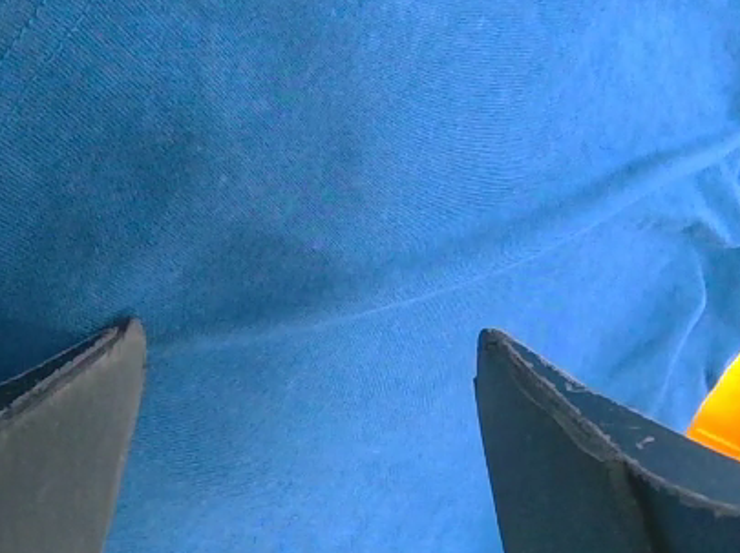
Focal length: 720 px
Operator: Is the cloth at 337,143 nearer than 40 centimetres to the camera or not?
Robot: yep
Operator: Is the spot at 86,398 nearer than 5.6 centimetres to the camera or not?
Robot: nope
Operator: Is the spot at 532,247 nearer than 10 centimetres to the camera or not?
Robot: nope
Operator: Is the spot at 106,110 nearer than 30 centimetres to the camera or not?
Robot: yep
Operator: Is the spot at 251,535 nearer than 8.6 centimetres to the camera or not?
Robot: nope
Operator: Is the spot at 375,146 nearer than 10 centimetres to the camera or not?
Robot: nope
